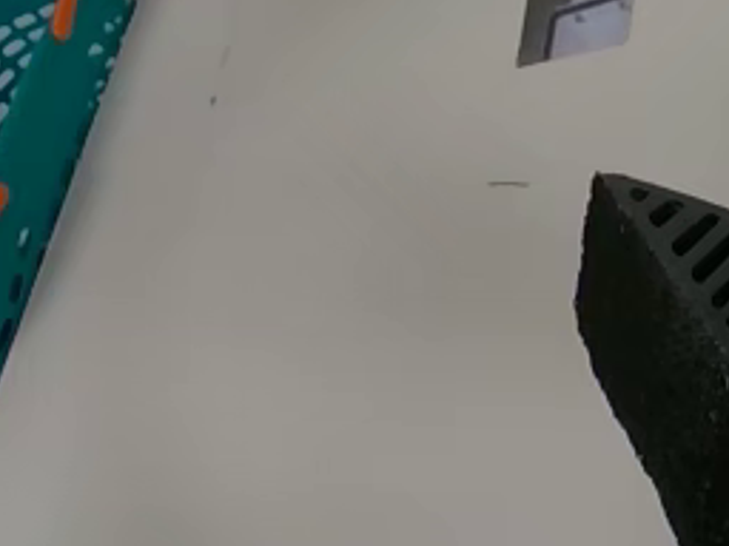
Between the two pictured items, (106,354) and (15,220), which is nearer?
(106,354)

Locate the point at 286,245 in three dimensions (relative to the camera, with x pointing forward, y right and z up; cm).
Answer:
(62.0, -4.4, 1.5)

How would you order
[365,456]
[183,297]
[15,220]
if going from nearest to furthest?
[365,456]
[183,297]
[15,220]

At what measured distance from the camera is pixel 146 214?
71.0 cm

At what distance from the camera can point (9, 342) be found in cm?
74.3

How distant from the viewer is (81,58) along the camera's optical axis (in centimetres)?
79.0

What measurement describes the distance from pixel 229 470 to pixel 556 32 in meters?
0.277

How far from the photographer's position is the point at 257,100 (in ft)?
2.281

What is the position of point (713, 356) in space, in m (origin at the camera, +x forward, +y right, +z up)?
(0.094, 0.028, -0.007)

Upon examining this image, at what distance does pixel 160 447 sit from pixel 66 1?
1.172 feet

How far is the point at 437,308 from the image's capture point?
53.7cm

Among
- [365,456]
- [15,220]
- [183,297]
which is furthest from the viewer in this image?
[15,220]

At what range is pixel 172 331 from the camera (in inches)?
25.39

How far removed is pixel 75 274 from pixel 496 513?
1.215 feet

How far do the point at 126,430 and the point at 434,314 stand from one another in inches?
8.04

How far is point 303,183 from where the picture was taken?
63.5 centimetres

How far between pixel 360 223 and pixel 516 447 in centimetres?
16.6

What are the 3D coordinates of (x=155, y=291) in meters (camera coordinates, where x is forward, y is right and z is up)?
(0.672, -0.127, -0.011)

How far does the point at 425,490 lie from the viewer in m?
0.496

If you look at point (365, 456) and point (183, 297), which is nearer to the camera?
point (365, 456)

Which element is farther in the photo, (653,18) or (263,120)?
(263,120)

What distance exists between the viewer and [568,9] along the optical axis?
0.570 metres

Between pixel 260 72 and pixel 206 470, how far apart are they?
0.861 feet
